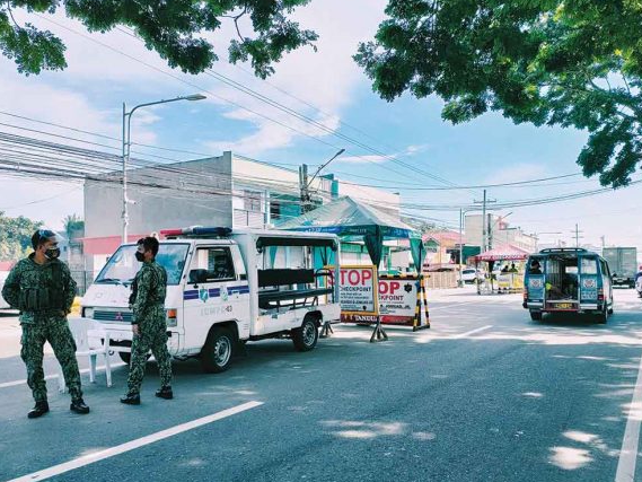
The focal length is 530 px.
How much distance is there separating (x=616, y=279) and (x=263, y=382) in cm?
4052

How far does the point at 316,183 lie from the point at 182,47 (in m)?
32.1

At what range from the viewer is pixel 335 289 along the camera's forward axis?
37.0 feet

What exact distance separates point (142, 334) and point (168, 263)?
1.58 meters

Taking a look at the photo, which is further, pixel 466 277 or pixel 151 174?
pixel 466 277

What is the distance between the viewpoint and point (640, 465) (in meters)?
4.42

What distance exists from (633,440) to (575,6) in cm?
487

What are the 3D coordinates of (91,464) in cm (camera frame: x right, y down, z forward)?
(-191, 186, 432)

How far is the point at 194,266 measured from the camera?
25.3 ft

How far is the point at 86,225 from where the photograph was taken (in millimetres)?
40747

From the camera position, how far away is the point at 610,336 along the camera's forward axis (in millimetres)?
12506

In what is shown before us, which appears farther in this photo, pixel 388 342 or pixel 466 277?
pixel 466 277

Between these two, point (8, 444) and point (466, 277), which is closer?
point (8, 444)

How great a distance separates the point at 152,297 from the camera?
6.41m

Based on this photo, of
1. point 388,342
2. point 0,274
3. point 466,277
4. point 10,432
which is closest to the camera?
point 10,432

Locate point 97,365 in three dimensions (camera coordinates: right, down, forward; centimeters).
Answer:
(-386, 215, 901)

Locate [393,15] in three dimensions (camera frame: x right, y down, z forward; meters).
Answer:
(1.08, -3.36, 7.98)

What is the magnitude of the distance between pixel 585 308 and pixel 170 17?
13768mm

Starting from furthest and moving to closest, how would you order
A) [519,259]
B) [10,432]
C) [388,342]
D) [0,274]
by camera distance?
[519,259], [0,274], [388,342], [10,432]

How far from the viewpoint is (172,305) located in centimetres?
717

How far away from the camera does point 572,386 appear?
287 inches

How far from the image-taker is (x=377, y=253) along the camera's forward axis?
12309 millimetres

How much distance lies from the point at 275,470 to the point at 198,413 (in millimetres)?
1887
